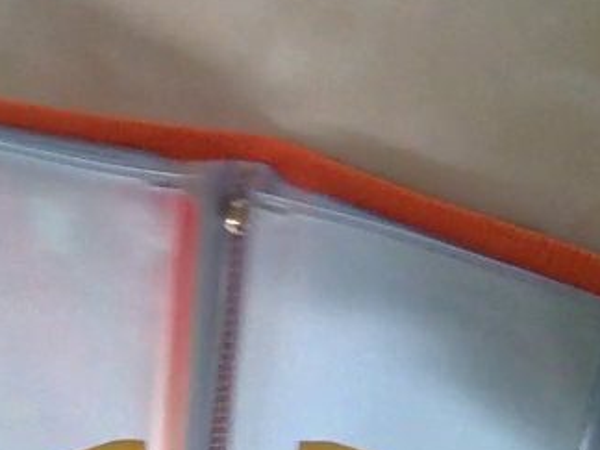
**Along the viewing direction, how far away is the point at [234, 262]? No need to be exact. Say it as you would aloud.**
One hundred twenty-four millimetres.

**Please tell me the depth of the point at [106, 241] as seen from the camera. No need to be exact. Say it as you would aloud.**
One hundred twenty-four millimetres.

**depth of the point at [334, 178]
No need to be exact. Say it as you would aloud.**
One hundred eighteen millimetres.

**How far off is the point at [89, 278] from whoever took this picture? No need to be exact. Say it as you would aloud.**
One hundred twenty-seven millimetres.

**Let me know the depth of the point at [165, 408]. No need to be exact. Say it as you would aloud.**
One hundred thirty-one millimetres.

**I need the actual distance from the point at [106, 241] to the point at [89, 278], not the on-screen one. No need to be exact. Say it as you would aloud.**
Eight millimetres.

